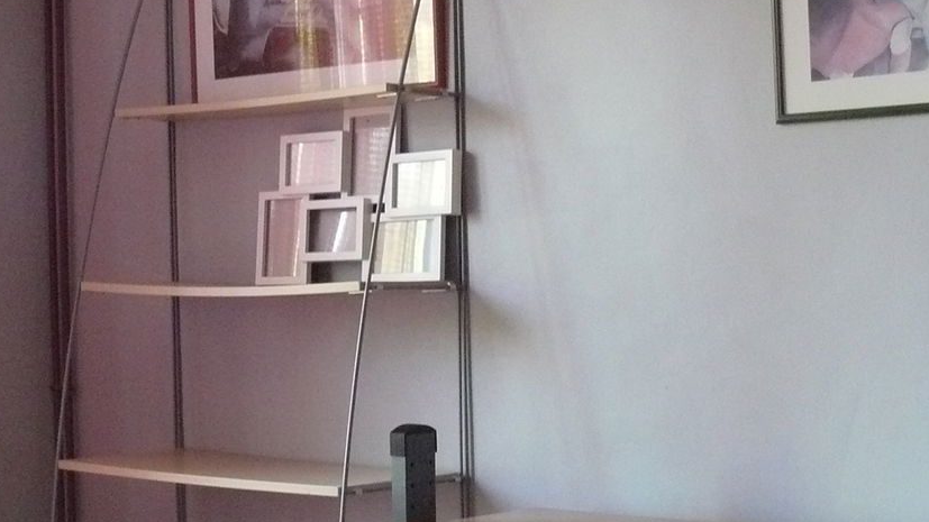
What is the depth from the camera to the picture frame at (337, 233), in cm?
343.0
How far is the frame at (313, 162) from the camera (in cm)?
347.0
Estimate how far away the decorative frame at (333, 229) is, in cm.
343.0
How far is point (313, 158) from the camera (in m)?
3.46
